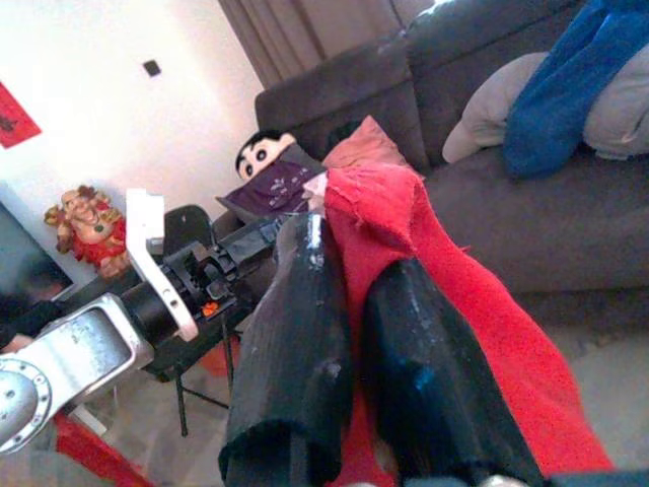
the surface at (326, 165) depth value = 1.525 metres
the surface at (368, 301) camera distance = 0.065 metres
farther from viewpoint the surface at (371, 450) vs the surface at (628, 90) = the surface at (628, 90)
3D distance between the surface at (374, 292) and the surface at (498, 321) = 0.053 metres
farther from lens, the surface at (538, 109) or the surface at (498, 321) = the surface at (538, 109)
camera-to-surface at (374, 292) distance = 0.064 metres
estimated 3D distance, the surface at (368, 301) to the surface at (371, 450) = 0.025 metres
